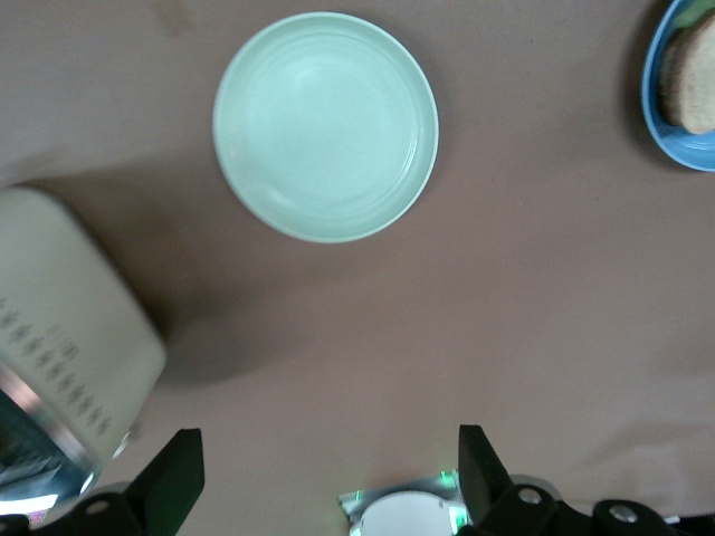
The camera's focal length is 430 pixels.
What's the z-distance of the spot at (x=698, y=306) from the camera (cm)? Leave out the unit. 51.0
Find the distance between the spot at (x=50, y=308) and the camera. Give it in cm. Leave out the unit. 35.9
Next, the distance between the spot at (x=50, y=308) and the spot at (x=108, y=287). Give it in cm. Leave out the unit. 7.7
